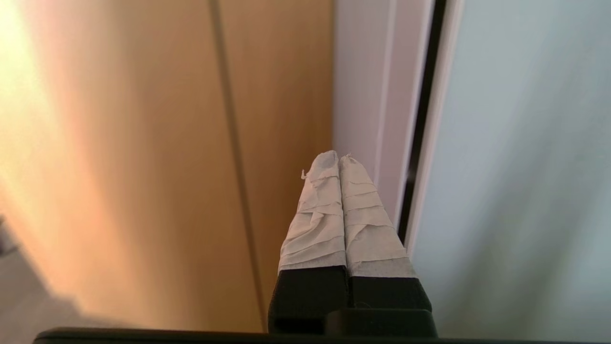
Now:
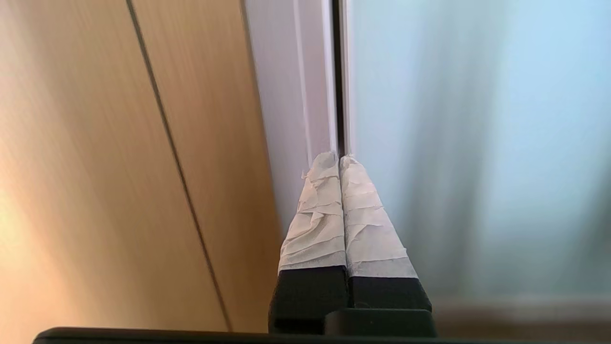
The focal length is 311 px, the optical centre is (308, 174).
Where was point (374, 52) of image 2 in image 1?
[465, 77]
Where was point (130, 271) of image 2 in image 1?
[172, 252]
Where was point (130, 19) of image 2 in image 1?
[204, 17]
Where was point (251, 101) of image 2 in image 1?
[316, 120]
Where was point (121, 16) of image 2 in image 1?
[196, 13]
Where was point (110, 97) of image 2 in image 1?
[175, 92]
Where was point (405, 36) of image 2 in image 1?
[509, 63]
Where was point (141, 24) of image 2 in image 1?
[214, 24]
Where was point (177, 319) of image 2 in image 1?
[208, 302]
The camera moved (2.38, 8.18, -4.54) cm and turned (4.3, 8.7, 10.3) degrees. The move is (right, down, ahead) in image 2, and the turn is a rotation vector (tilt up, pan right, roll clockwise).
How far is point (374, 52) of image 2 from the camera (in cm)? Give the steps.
Same point in image 1: (465, 77)
Lens distortion: small
With the camera's turn undone = (465, 77) rotated by (-4.3, -8.7, -10.3) degrees = (391, 86)
Disparity in y = 86 - 52 = 34 px
Pixels from centre = 86 - 174 = -88 px
Depth = (focal length · move down - pixels from centre · move ahead) / disparity = (311 · 8.18 - (-88) · (-4.54)) / 34 = (2543.98 - 399.52) / 34 = 2144.46 / 34 = 63.1 cm
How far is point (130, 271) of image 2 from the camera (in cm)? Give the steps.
Same point in image 1: (172, 252)
Lens distortion: small
With the camera's turn undone = (172, 252) rotated by (-4.3, -8.7, -10.3) degrees = (128, 315)
Disparity in y = 315 - 271 = 44 px
Pixels from centre = 315 - 174 = 141 px
Depth = (focal length · move down - pixels from centre · move ahead) / disparity = (311 · 8.18 - 141 · (-4.54)) / 44 = (2543.98 - (-640.14)) / 44 = 3184.12 / 44 = 72.4 cm
